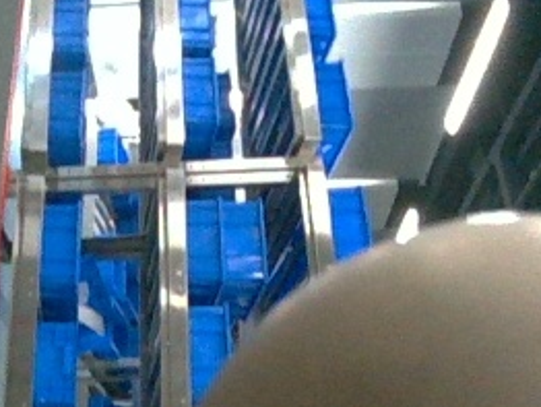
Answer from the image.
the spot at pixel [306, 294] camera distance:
9.5 centimetres
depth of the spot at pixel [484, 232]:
9.0 centimetres
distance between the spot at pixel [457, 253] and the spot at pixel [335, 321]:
1.4 centimetres
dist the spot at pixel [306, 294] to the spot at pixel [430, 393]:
2.3 centimetres
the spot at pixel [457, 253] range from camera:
8.5 centimetres
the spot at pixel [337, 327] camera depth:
8.2 centimetres
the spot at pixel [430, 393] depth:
7.5 centimetres
